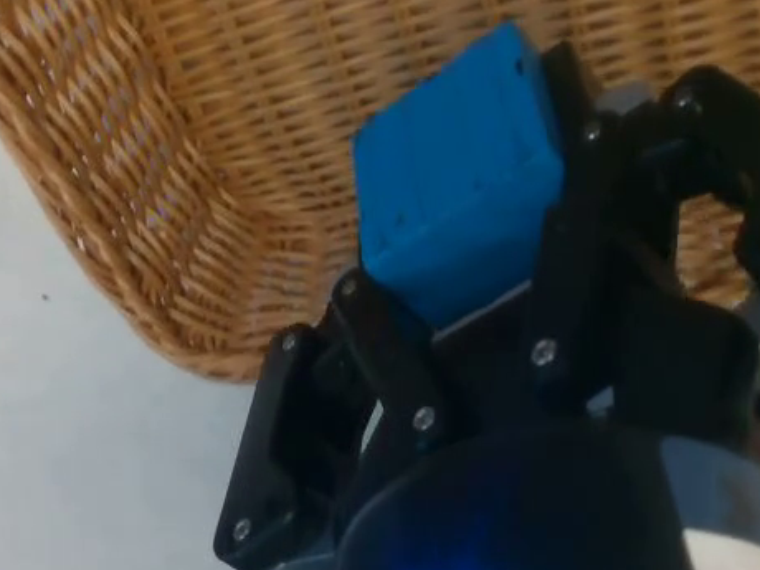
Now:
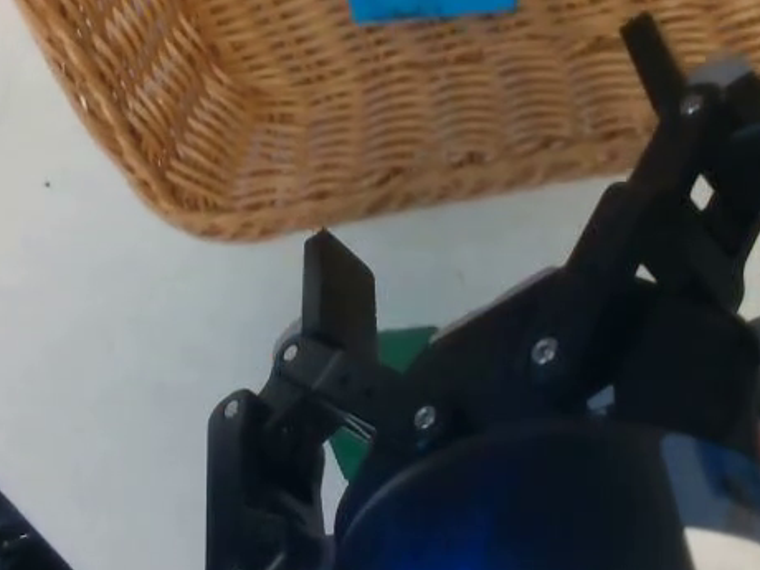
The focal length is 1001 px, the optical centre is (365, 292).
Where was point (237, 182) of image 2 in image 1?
[246, 317]
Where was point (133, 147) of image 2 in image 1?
[133, 289]
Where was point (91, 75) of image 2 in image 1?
[88, 217]
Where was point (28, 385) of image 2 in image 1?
[24, 493]
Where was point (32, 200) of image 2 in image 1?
[27, 313]
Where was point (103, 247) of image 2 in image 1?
[102, 359]
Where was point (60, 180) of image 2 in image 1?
[56, 294]
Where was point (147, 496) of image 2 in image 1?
out of view
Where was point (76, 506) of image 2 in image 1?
out of view
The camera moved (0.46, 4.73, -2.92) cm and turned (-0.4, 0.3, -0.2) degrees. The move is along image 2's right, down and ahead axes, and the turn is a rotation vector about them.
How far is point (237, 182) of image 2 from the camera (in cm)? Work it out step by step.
Same point in image 1: (246, 317)
Lens distortion: small
With the camera's turn undone = (246, 317) rotated by (0.4, -0.3, 0.2) degrees = (241, 310)
Disparity in y = 310 − 182 = 128 px
Pixels from centre = 310 − 292 = 18 px
Depth = (focal length × move down − pixels from centre × move ahead) / disparity = (1001 × 4.73 − 18 × (-2.92)) / 128 = (4734.73 − (-52.56)) / 128 = 4787.29 / 128 = 37.4 cm
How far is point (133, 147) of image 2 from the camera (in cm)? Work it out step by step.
Same point in image 1: (133, 289)
Lens distortion: small
With the camera's turn undone = (133, 289) rotated by (0.4, -0.3, 0.2) degrees = (127, 281)
Disparity in y = 281 − 147 = 134 px
Pixels from centre = 281 − 292 = -11 px
Depth = (focal length × move down − pixels from centre × move ahead) / disparity = (1001 × 4.73 − (-11) × (-2.92)) / 134 = (4734.73 − 32.12) / 134 = 4702.61 / 134 = 35.1 cm
